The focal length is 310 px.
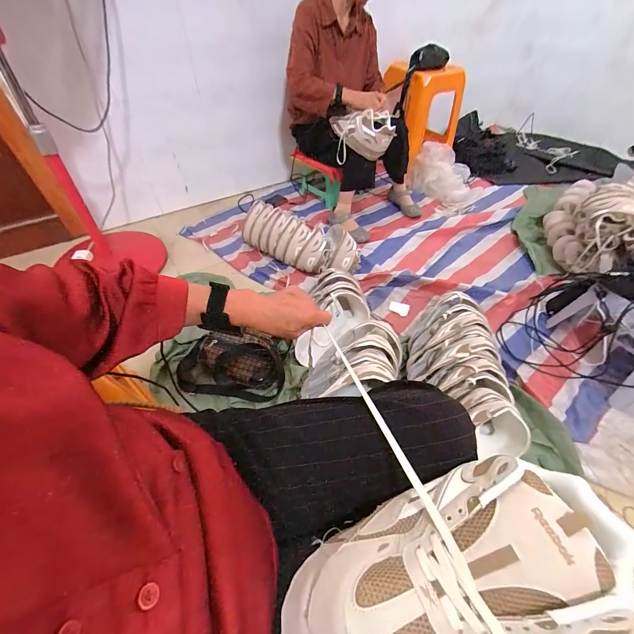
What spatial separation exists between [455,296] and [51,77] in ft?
5.079

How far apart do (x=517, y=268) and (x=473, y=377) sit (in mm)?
773

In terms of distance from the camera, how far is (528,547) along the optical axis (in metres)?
0.237

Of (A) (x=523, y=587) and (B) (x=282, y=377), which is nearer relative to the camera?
(A) (x=523, y=587)

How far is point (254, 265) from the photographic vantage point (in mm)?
1264

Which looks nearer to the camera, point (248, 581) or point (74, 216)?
point (248, 581)

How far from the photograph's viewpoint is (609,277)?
846 mm

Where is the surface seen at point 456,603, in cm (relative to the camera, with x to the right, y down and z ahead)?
(10.7, 22.0, 23.5)

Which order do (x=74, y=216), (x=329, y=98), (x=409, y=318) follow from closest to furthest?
(x=409, y=318) → (x=329, y=98) → (x=74, y=216)

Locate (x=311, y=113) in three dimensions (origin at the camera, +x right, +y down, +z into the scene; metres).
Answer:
(-0.025, -0.899, 1.346)

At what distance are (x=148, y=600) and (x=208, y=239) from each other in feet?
4.759

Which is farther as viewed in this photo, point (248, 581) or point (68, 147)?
point (68, 147)

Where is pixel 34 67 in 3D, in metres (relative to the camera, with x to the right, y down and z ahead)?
(-0.948, -0.838, 1.026)

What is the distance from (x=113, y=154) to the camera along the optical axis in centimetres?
136.7

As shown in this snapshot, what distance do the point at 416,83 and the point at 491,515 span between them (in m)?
1.754

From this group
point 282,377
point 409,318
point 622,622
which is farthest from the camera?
point 409,318

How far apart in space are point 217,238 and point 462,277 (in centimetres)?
110.2

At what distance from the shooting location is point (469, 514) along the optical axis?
0.858ft

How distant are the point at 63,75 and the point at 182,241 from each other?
68.3 centimetres

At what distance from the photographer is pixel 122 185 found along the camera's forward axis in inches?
58.10

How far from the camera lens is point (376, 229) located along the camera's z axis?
142.1 centimetres

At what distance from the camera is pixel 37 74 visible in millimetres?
1043

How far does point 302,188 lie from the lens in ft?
5.576
